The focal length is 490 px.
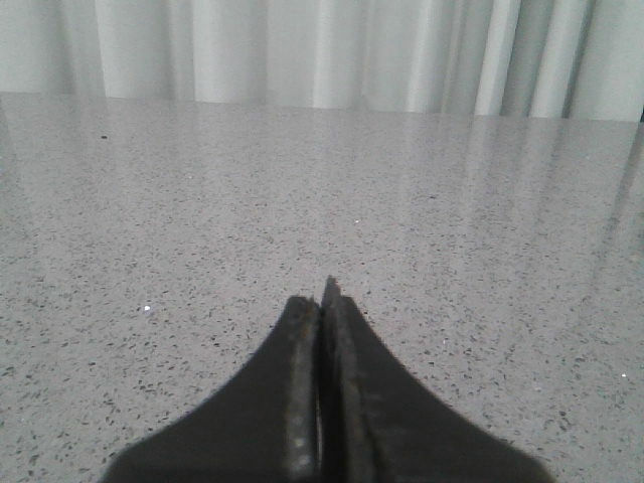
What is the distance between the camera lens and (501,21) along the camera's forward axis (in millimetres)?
675

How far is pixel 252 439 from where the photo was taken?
62 millimetres

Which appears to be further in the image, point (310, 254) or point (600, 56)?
point (600, 56)

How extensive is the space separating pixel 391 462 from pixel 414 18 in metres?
0.704

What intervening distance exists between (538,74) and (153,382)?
69.3 centimetres

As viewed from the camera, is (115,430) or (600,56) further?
(600,56)

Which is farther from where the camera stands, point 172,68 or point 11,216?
point 172,68

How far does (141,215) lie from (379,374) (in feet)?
1.015

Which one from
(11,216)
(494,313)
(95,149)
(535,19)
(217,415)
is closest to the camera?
(217,415)

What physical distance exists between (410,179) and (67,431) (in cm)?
34.1

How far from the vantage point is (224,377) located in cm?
21.2

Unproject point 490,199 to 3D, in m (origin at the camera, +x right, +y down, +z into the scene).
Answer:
(0.141, -0.016, 0.415)

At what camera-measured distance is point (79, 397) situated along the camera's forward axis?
7.83 inches

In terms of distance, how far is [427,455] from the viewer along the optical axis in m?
0.060

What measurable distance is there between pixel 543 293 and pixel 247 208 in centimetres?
21.3

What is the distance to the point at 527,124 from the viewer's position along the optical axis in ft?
2.237

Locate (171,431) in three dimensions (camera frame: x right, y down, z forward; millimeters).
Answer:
(-19, 27, 64)

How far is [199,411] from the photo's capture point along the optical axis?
2.74 inches

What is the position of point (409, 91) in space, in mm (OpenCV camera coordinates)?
(125, -186, 720)

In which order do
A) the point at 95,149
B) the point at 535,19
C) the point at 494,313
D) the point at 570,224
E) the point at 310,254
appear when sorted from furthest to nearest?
the point at 535,19 → the point at 95,149 → the point at 570,224 → the point at 310,254 → the point at 494,313

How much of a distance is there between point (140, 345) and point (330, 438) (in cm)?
16.5

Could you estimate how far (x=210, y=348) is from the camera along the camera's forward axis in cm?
22.9

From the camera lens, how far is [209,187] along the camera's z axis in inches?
16.28
